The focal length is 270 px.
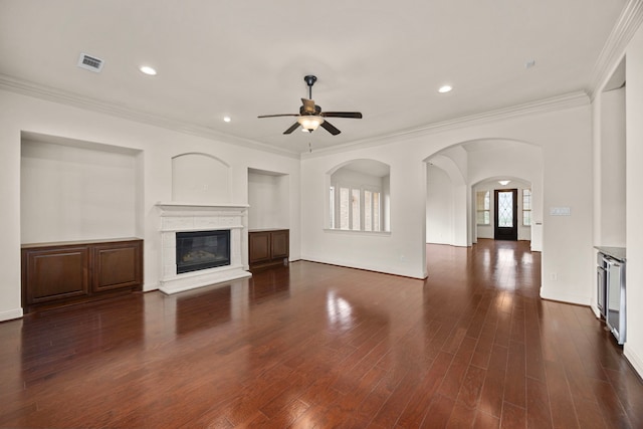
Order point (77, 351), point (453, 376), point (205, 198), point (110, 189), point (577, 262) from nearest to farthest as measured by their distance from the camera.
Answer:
point (453, 376) < point (77, 351) < point (577, 262) < point (110, 189) < point (205, 198)

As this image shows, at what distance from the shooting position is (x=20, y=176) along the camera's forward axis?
12.4 ft

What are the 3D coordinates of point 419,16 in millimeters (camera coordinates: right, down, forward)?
(846, -1710, 2338)

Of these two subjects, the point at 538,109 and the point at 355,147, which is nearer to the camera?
the point at 538,109

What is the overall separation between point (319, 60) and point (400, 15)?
966mm

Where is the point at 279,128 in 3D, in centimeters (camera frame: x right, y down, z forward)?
(-82, -170, 534)

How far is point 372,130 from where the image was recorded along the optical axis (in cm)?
548

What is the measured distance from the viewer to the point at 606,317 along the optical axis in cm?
298

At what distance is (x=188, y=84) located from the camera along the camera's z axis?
11.7ft

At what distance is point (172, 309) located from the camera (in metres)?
3.80

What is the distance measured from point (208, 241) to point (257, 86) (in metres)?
3.31

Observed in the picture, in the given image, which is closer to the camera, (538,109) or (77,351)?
(77,351)

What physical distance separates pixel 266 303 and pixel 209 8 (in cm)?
352

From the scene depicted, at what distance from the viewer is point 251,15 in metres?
2.33

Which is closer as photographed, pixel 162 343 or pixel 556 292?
pixel 162 343

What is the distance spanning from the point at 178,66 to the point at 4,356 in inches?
133

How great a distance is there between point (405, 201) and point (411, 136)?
132 centimetres

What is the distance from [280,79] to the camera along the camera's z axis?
3.41 metres

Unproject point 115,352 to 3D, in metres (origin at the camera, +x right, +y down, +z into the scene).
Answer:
(-2.02, 1.34, 2.64)

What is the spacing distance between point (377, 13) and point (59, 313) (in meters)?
5.20

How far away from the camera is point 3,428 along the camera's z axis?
1708mm

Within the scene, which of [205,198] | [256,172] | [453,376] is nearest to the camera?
[453,376]

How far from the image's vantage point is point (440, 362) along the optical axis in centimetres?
244
